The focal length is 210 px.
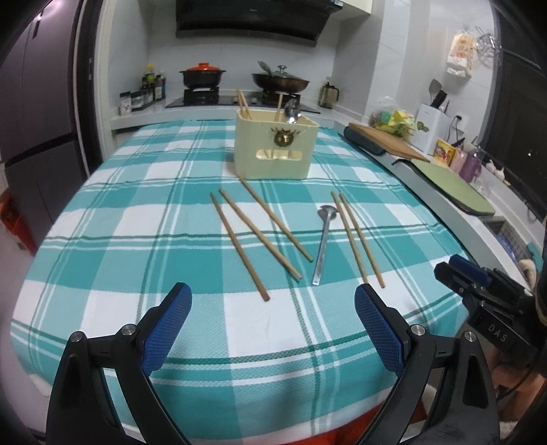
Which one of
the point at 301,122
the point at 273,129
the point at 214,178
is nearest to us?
the point at 273,129

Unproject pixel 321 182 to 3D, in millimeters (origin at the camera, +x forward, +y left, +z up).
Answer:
(457, -112, 98)

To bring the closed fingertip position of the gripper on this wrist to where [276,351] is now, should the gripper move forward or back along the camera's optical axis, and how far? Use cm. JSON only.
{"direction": "forward", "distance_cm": 4.5}

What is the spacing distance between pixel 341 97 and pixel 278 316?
1383mm

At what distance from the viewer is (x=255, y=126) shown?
352 mm

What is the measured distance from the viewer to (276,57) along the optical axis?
3.467ft

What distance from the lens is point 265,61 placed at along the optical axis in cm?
106.6

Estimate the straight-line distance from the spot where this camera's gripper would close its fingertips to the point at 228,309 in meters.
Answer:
0.10

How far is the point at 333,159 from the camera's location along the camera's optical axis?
0.58 meters

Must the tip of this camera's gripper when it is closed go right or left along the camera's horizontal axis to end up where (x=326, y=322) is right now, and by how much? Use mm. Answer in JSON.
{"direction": "right", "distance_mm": 59}

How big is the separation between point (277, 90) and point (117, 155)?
845mm

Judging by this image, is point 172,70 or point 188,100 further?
point 172,70

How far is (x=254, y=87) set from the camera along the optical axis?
1.19 m

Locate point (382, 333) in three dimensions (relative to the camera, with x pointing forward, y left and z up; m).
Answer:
(0.077, -0.050, -0.048)

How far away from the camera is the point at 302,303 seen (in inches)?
8.82

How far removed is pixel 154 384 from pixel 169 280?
123 mm

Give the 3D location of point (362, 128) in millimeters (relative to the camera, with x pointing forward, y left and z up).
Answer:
(728, -366, 394)

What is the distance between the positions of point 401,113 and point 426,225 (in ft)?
2.28

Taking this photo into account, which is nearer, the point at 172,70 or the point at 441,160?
the point at 441,160

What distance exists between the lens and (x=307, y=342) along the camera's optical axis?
18.6 cm

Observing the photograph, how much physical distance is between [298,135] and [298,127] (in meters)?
0.02

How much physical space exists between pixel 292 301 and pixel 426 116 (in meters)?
1.10

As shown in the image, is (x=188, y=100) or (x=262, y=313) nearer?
(x=262, y=313)

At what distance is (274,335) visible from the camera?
0.622 ft

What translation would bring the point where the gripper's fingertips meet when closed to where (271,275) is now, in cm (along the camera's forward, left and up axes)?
(12.0, -0.1, -2.3)

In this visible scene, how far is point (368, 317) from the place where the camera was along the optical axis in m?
0.09

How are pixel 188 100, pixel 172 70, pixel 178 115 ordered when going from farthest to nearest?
pixel 172 70 → pixel 188 100 → pixel 178 115
